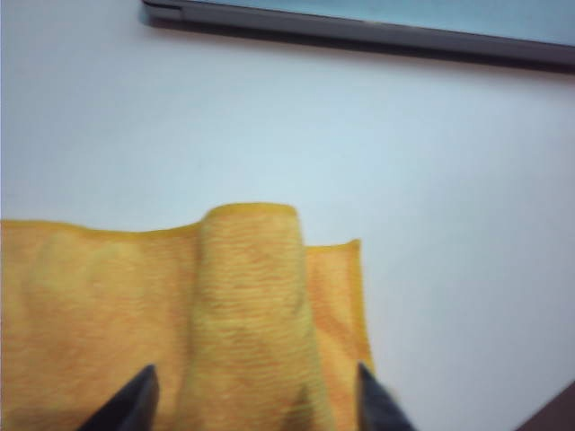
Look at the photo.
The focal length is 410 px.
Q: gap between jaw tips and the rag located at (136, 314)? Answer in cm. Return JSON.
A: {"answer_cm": 9}
